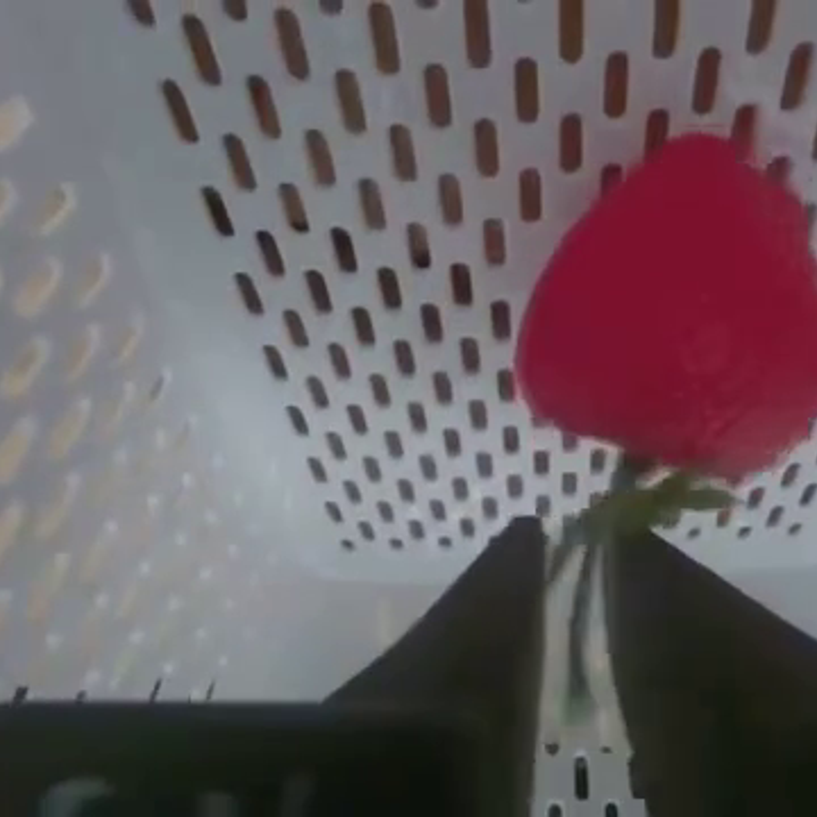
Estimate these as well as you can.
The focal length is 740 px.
Centering the tool tip on the red strawberry seen at x=681, y=307 calls for a sideways translation of 1.4 cm right.
The distance from the camera to the red strawberry seen at x=681, y=307 is 10.6 cm.
